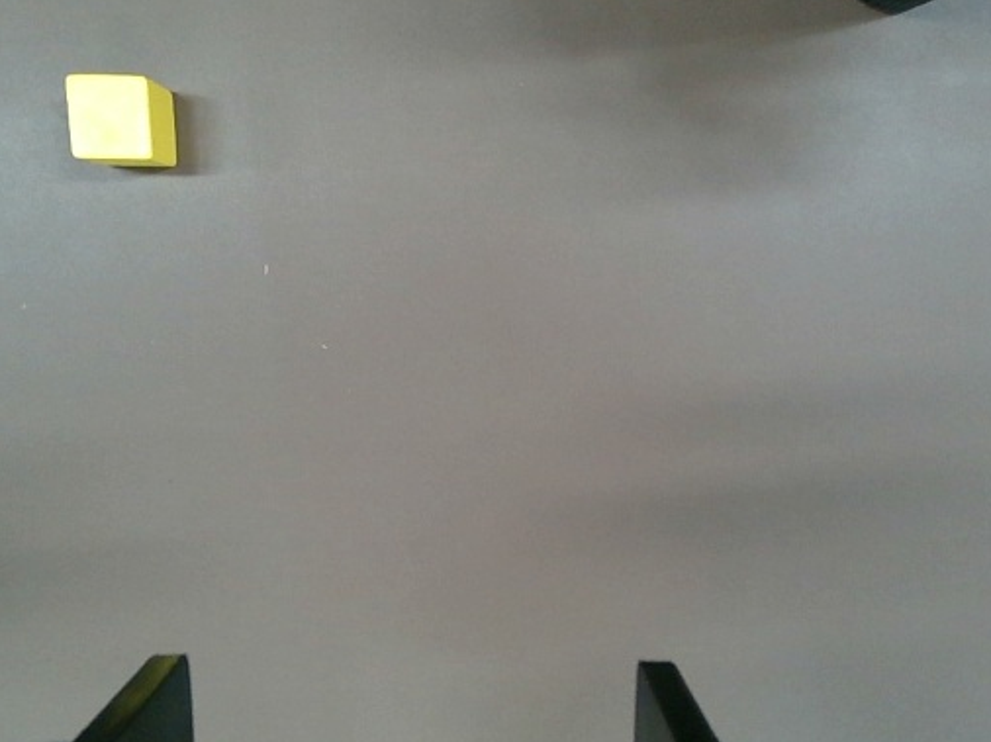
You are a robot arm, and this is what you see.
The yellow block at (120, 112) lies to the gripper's left.
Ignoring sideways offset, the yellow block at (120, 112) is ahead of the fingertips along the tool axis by 32.2 cm.
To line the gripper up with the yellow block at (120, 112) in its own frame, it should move 20.0 cm to the left and 20.2 cm up.
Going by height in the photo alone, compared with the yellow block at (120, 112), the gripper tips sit lower.
